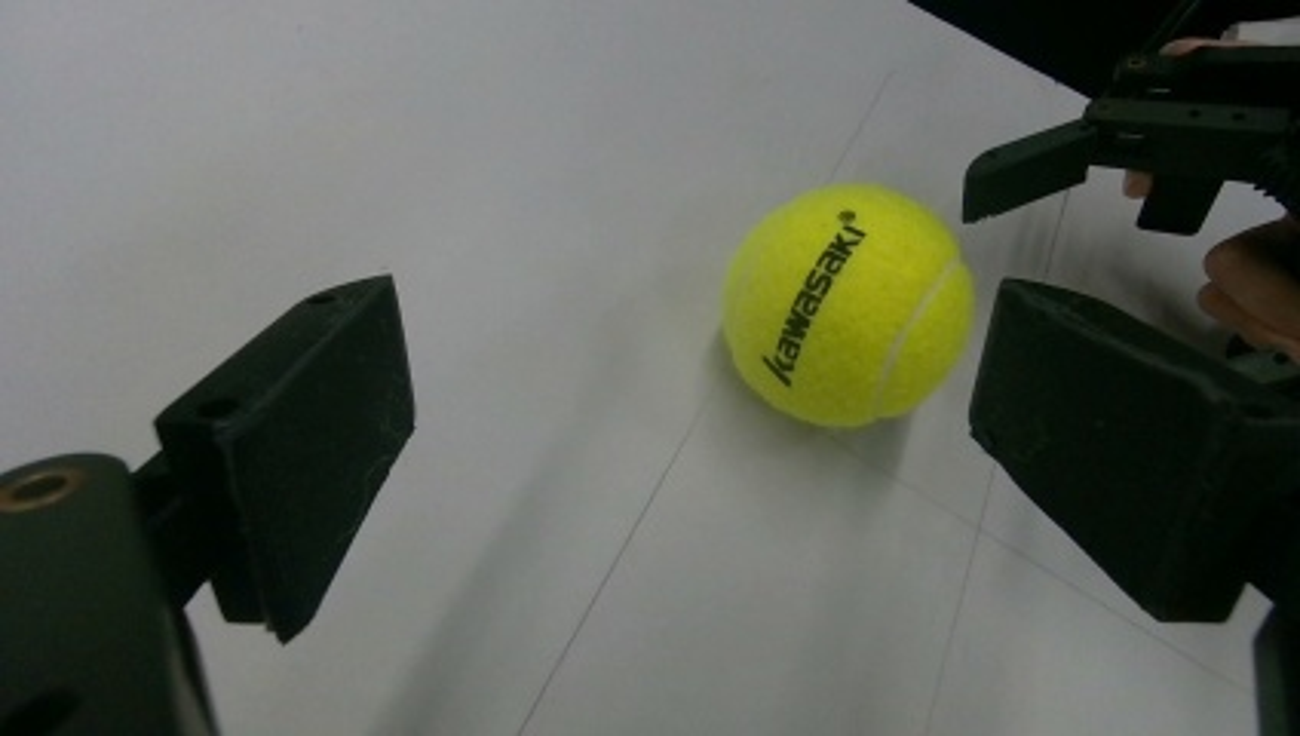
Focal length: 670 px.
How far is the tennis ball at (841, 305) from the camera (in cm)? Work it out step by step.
Real size ~ 6.2 cm
Endpoints: (725, 305), (970, 305)
Apparent size = 970 - 725 = 245 px
Distance = focal length * real size / apparent size = 670 * 6.2 / 245 = 17.0 cm
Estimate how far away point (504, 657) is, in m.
0.158
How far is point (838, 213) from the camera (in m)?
0.165
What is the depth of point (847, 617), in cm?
18.3
